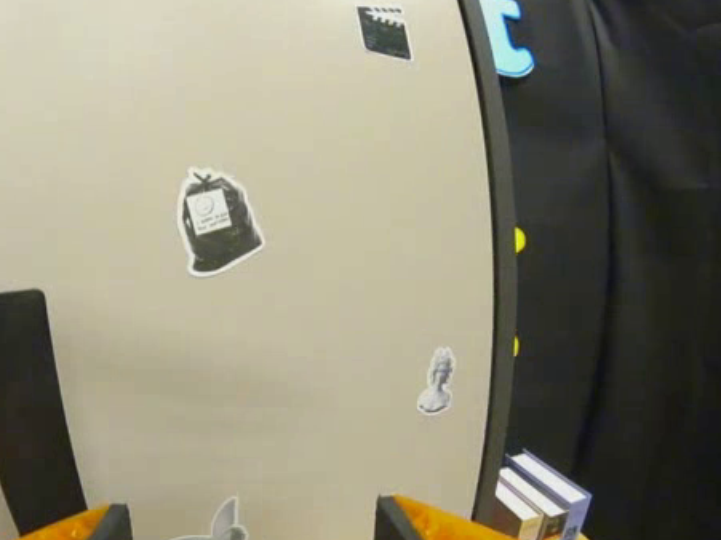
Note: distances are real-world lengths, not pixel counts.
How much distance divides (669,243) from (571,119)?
0.362 m

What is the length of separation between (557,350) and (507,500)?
0.578m

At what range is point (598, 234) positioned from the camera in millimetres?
1085

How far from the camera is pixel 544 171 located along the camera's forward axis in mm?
1020

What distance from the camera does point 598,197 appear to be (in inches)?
42.37

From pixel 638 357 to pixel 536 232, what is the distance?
15.98 inches

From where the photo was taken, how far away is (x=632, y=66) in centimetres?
98.7

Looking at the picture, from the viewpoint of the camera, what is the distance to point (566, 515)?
0.520 metres

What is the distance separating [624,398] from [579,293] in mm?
305

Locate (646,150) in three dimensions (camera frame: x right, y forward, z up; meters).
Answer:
(0.640, 1.001, 0.294)

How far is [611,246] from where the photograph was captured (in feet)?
3.615

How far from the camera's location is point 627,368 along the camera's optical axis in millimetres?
1073

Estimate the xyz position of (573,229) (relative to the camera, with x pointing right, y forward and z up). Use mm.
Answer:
(459, 1058, 100)

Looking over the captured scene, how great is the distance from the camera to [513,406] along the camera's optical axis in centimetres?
105.8

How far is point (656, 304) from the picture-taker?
101.2 cm

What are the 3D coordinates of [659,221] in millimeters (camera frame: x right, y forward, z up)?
(650, 993, 122)
